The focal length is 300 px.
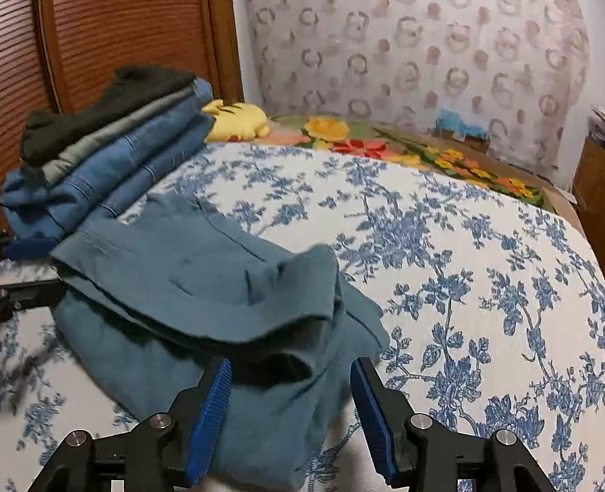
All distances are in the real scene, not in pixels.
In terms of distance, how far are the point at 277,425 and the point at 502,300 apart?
0.19 meters

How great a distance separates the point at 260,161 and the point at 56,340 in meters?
0.32

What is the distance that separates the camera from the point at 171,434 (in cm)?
6.3

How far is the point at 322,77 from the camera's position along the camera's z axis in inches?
76.18

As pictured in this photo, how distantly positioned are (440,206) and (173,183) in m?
0.32

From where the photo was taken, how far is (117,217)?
0.32 m

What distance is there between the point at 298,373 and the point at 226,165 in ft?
1.06

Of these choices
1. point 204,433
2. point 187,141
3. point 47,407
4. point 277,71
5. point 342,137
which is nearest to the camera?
point 204,433

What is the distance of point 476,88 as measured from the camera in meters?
1.52

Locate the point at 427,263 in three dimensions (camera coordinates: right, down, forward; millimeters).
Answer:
(101, 12, 232)

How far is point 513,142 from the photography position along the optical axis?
1565 mm

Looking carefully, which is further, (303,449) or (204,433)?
(303,449)

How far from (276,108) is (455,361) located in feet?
7.85

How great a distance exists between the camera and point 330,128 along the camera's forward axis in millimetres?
1312

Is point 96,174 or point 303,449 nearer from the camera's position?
point 303,449

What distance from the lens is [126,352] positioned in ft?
0.51

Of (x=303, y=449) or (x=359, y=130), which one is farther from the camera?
(x=359, y=130)

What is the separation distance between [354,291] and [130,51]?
108.1cm

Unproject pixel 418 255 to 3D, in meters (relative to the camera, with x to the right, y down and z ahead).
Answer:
(0.096, 0.006, 0.239)

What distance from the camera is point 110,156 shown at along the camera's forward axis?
0.30 metres

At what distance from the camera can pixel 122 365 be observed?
0.495 feet

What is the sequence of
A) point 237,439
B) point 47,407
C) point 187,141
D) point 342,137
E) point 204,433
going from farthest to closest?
point 342,137 → point 187,141 → point 47,407 → point 237,439 → point 204,433

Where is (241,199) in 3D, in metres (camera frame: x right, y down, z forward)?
(-0.064, -0.051, 0.319)
